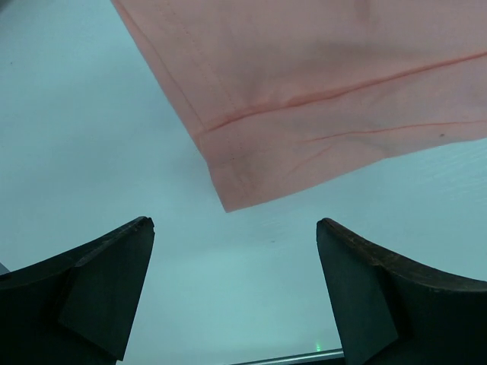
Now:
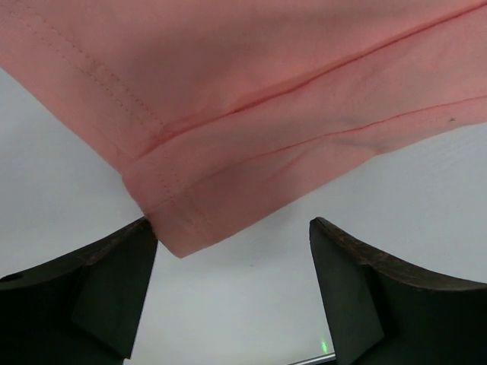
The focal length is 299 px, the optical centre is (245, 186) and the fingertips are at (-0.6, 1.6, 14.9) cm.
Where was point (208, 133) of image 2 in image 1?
[267, 121]
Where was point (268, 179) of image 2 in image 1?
[304, 160]
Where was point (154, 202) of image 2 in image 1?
[217, 165]
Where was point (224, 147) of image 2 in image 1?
[276, 133]
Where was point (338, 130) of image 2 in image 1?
[360, 130]
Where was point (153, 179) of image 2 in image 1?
[221, 147]
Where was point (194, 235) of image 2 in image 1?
[242, 194]
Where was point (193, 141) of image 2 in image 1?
[256, 125]
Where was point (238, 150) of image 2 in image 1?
[286, 138]
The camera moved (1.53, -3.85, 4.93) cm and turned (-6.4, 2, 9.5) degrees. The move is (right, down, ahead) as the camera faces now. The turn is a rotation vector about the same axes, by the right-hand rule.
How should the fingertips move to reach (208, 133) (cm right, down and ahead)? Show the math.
Same point in image 1: (267, 121)
Lens distortion: small
With the camera's turn undone = (267, 121) rotated by (6.4, -2, -9.5) degrees = (243, 83)
Parallax in y = 83 - 133 = -50 px
Pixels from centre = 83 - 186 = -103 px
Depth = (focal length * move down - pixels from centre * move ahead) / parallax = (299 * (-3.85) - (-103) * 4.93) / (-50) = (-1151.15 - (-507.79)) / (-50) = -643.36 / (-50) = 12.9 cm
Right of the camera = (x - centre x) * depth / focal length = (208 - 245) * 12.9 / 299 = -1.6 cm
Down from the camera = (y - centre y) * depth / focal length = (133 - 186) * 12.9 / 299 = -2.3 cm
From the fingertips = (right, down, depth) - fingertips = (-1.6, -2.3, 12.9) - (-0.6, 1.6, 14.9) = (-1.0, -3.9, -2.0) cm
If I closed now, would that point be between the fingertips? no
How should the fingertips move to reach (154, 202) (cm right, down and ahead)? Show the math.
Same point in image 1: (217, 165)
Lens distortion: small
With the camera's turn undone = (217, 165) rotated by (6.4, -2, -9.5) degrees = (200, 137)
Parallax in y = 137 - 202 = -65 px
Pixels from centre = 137 - 186 = -49 px
Depth = (focal length * move down - pixels from centre * move ahead) / parallax = (299 * (-3.85) - (-49) * 4.93) / (-65) = (-1151.15 - (-241.57)) / (-65) = -909.58 / (-65) = 14.0 cm
Right of the camera = (x - centre x) * depth / focal length = (154 - 245) * 14.0 / 299 = -4.3 cm
Down from the camera = (y - centre y) * depth / focal length = (202 - 186) * 14.0 / 299 = 0.7 cm
From the fingertips = (right, down, depth) - fingertips = (-4.3, 0.7, 14.0) - (-0.6, 1.6, 14.9) = (-3.7, -0.9, -0.9) cm
If I closed now, would that point be between the fingertips? maybe
